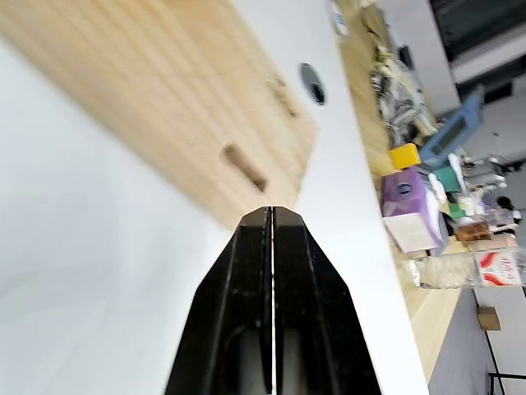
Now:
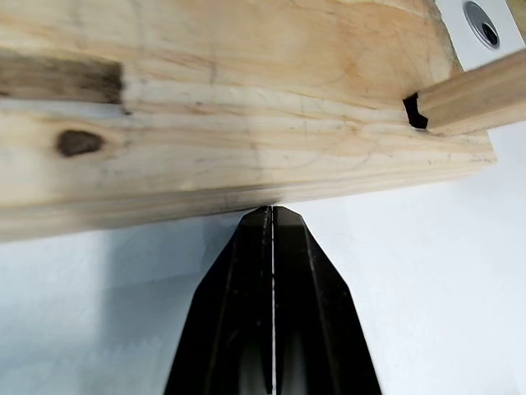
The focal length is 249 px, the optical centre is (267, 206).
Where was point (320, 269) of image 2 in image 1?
on the gripper
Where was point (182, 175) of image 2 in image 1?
out of view
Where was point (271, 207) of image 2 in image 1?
on the gripper
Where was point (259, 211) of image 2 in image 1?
on the gripper
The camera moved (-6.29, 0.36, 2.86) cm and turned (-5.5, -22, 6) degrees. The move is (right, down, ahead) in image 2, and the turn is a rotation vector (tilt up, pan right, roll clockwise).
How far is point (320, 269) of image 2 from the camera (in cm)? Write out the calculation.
Match in image 1: it moves with the camera, so can't triangulate
Depth by eye: about 6.4 cm
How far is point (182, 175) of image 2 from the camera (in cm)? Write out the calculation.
Match in image 1: out of view, so can't triangulate
Depth by eye: about 7.0 cm
